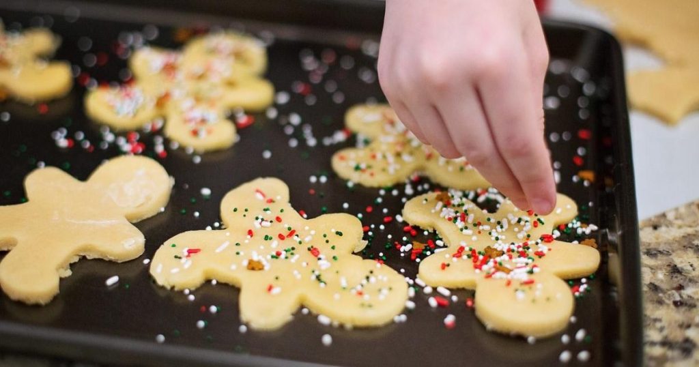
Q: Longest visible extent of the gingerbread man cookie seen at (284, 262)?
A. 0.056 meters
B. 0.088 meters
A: B
